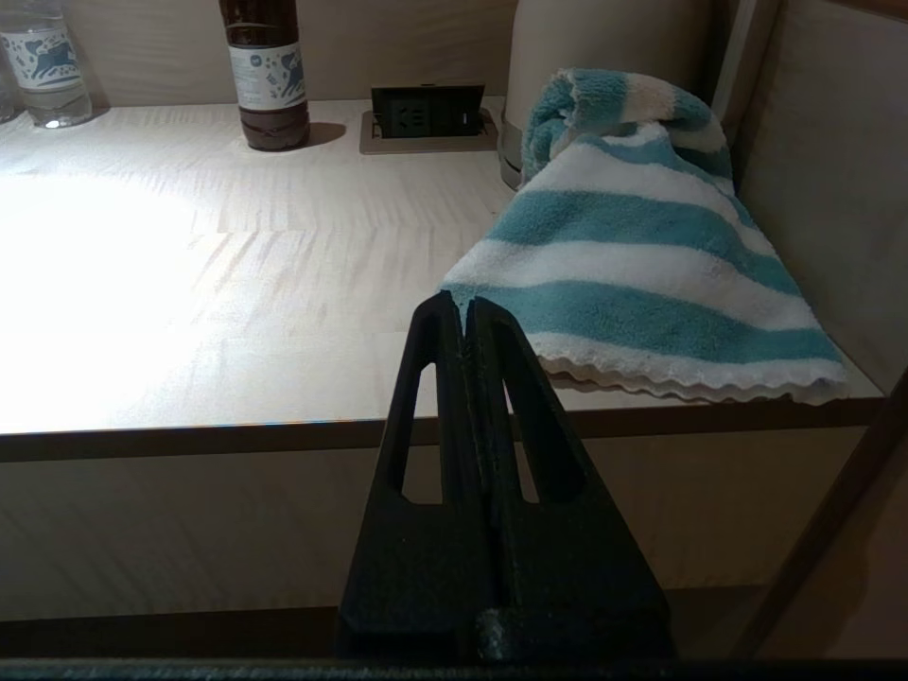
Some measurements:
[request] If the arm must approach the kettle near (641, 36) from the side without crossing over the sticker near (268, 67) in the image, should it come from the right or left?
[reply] right
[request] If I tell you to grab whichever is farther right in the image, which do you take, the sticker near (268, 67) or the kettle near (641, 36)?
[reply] the kettle
